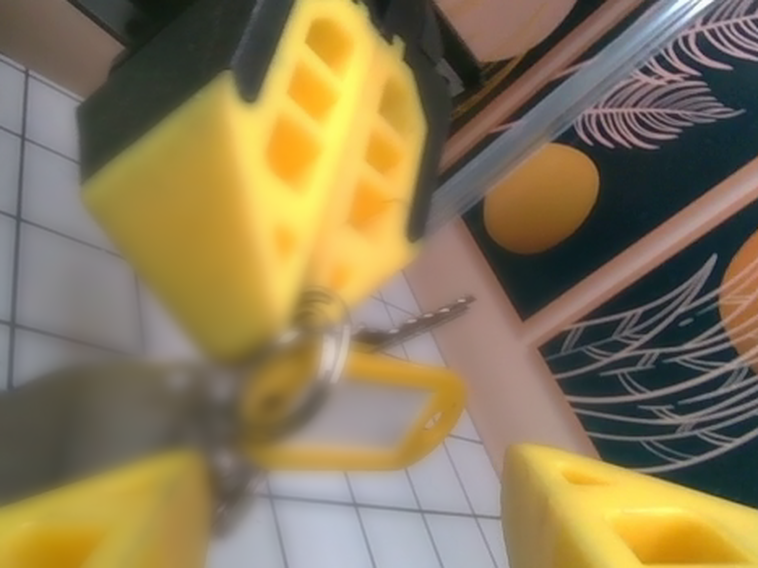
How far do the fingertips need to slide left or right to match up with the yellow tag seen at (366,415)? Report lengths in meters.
right 0.002 m

